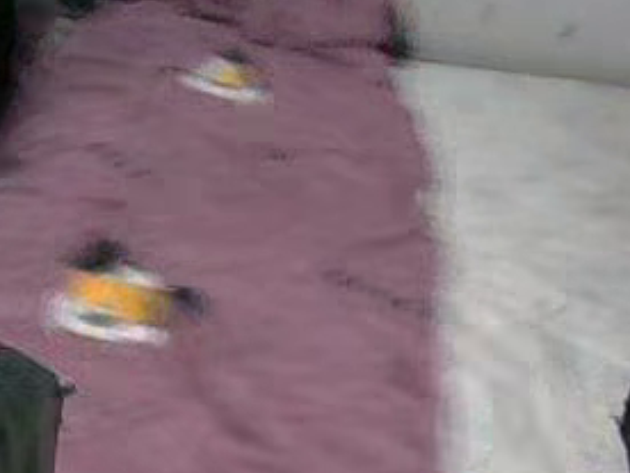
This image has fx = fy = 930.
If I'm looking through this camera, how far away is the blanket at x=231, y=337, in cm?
72.5

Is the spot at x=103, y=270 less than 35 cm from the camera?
Nope

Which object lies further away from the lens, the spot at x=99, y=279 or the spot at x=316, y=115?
spot at x=316, y=115

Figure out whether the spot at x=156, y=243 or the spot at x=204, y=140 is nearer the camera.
spot at x=156, y=243

